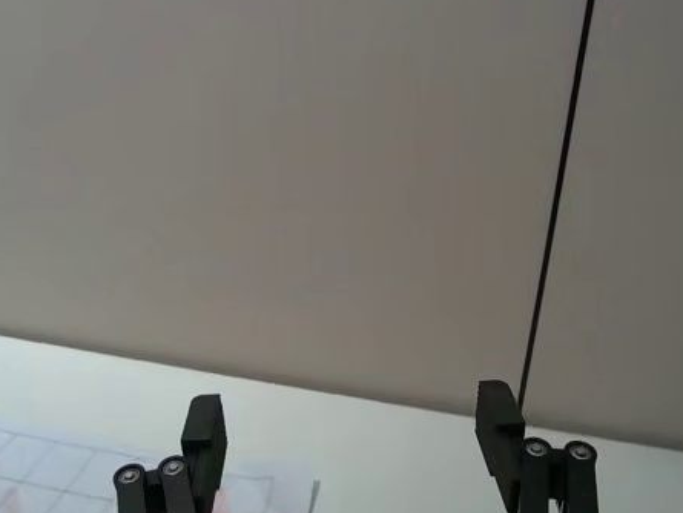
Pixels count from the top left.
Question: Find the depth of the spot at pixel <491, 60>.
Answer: 39.6 centimeters

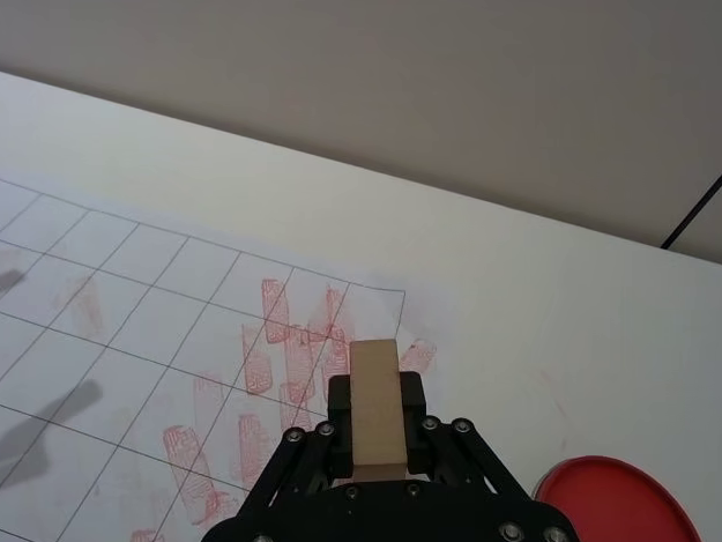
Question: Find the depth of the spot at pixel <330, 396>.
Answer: 15.7 centimeters

